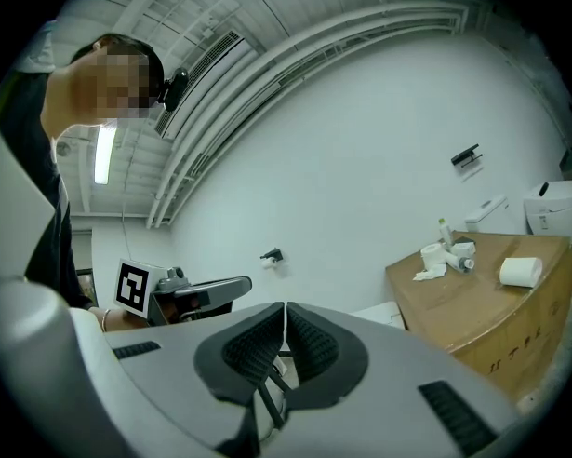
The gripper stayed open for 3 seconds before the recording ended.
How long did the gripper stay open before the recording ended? 3 seconds
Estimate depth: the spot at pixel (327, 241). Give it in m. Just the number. 1.03
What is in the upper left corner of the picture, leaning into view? It is a person with dark hair.
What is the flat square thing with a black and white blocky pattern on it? It is a printed square marker, like a coded tag.
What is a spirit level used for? A spirit level is used to check whether a surface is perfectly horizontal or vertical.
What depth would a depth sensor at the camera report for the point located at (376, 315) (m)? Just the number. 0.61
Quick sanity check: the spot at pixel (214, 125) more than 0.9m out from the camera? yes
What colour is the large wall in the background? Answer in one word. White
